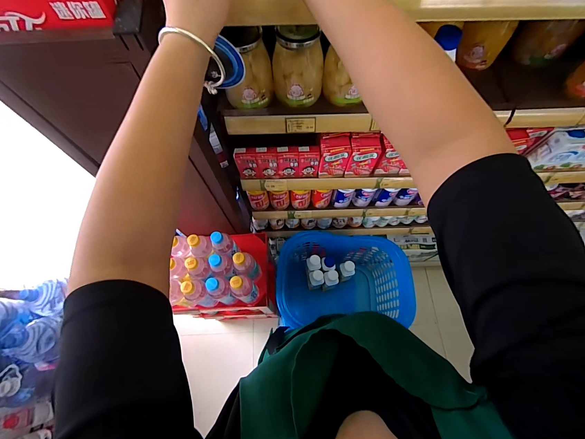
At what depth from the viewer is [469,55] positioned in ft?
1.80

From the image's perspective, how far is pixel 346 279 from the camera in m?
1.05

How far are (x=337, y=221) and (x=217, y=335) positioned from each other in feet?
2.72

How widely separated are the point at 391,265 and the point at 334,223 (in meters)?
0.25

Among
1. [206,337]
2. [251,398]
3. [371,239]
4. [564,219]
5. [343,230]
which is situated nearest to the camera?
[564,219]

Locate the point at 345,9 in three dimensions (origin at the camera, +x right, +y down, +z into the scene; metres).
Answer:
(0.048, -0.193, 0.245)

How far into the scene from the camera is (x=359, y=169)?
66.2cm

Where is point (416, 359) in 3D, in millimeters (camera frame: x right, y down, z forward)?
(124, 140, 267)

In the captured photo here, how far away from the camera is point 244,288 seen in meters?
0.71

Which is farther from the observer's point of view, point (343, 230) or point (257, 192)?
point (343, 230)

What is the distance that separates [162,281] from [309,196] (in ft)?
2.02

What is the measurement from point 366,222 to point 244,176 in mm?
541

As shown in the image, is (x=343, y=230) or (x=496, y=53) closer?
(x=496, y=53)

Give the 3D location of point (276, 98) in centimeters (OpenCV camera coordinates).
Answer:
(-3.3, -25.4, 55.8)

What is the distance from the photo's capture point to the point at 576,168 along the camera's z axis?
2.221 feet

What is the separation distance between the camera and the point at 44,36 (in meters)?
0.31

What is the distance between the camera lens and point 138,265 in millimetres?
251

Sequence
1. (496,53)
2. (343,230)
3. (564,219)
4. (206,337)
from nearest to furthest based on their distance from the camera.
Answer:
(564,219), (496,53), (343,230), (206,337)

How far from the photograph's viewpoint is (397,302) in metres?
0.87

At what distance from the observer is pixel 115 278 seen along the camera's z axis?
23.2 centimetres

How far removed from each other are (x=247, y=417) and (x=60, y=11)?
463 millimetres

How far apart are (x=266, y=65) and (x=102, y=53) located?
0.26m
